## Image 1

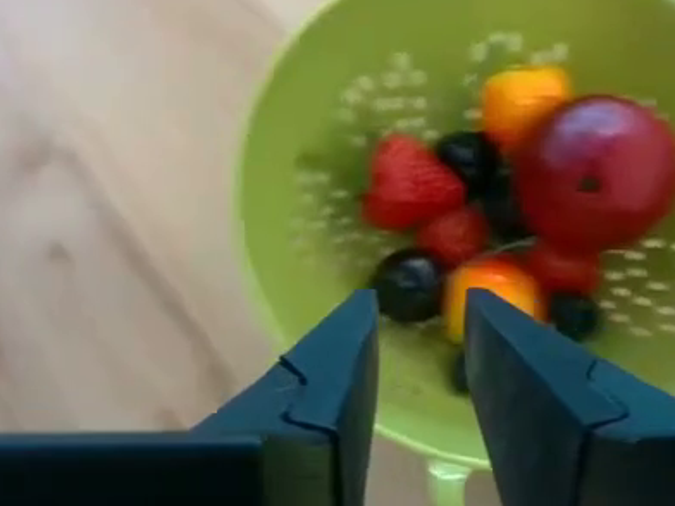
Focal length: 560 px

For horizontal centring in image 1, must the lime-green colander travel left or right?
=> left
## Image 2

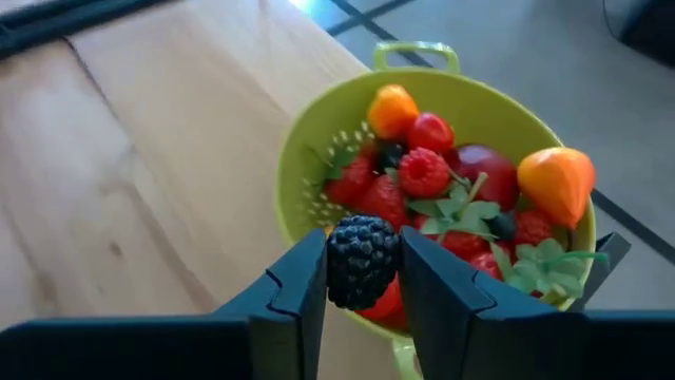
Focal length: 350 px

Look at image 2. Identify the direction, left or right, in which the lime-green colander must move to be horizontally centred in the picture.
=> left
